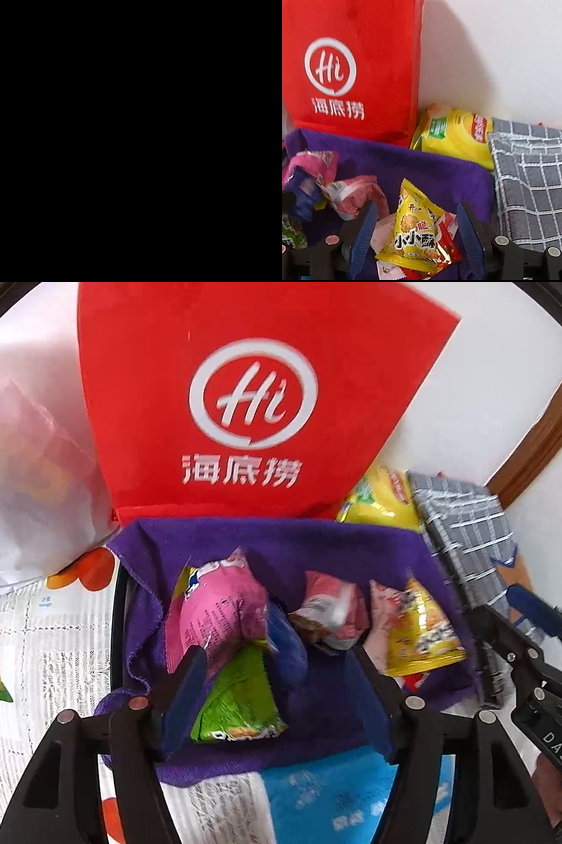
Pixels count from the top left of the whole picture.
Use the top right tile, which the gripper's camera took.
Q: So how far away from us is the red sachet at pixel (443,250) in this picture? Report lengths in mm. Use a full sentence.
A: From the viewpoint of this photo, the red sachet at pixel (443,250) is 174 millimetres away.
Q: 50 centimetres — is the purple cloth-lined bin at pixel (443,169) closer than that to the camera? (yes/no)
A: yes
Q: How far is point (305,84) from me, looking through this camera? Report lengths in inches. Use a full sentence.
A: The camera is separated from point (305,84) by 9.0 inches.
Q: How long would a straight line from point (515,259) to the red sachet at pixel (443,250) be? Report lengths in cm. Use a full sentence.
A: Going straight from point (515,259) to the red sachet at pixel (443,250) covers 13.7 centimetres.
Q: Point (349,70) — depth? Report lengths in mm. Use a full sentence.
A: The distance from the camera to point (349,70) is 208 millimetres.
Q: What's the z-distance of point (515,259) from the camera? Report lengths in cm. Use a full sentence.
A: The camera sees point (515,259) at a depth of 5.8 centimetres.
